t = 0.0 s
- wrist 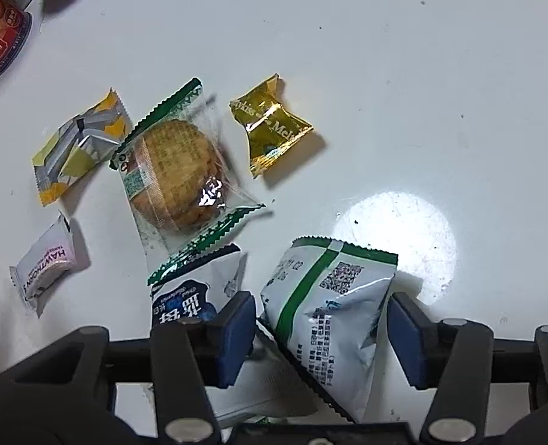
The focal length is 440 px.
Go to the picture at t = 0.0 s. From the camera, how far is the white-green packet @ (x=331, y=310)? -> 13.7 cm
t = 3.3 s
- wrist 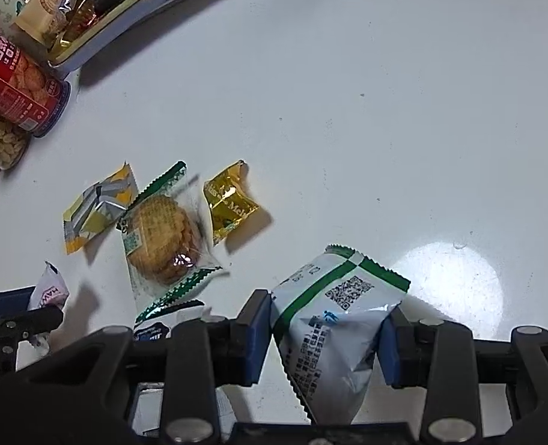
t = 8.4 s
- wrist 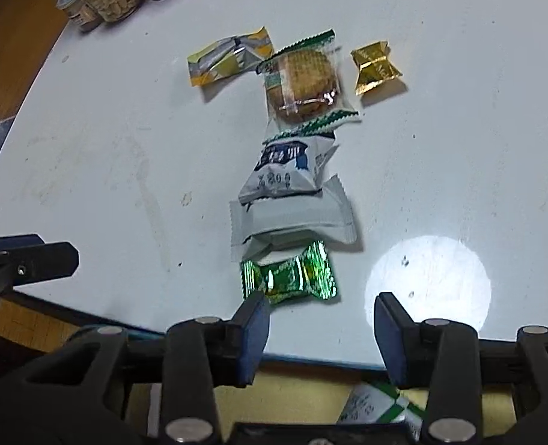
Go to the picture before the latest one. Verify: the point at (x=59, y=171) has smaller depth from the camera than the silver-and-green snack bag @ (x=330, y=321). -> no
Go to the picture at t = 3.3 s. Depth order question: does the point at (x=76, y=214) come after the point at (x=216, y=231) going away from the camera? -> yes
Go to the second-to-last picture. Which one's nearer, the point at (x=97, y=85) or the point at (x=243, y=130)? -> the point at (x=243, y=130)
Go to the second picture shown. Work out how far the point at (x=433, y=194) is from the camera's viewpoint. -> 21.2 cm
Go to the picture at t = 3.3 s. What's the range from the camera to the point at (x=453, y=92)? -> 22.4 cm
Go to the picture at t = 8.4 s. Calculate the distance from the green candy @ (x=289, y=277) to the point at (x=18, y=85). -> 176.9 cm
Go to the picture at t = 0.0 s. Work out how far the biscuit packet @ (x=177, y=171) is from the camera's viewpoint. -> 20.9 cm
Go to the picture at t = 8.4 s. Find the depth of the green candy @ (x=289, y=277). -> 25.8 cm
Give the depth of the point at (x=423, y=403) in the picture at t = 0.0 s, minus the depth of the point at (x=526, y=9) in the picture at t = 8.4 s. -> -11.2 cm
